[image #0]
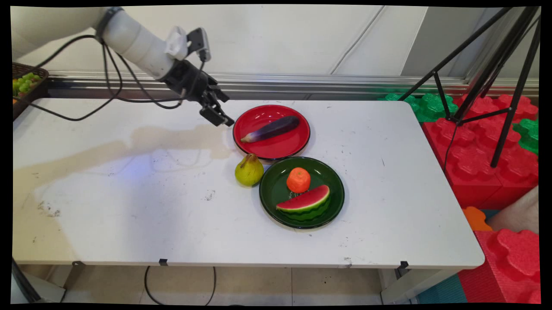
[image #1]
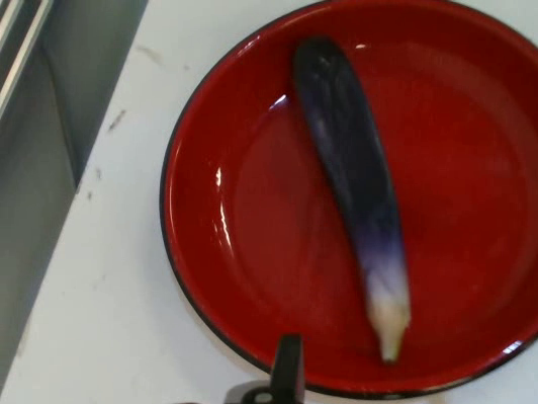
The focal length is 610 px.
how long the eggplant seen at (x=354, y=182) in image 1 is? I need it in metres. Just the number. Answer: 0.180
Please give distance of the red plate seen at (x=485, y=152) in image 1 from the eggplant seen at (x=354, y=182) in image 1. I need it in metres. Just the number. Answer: 0.090
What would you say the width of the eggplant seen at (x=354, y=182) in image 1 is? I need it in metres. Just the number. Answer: 0.032
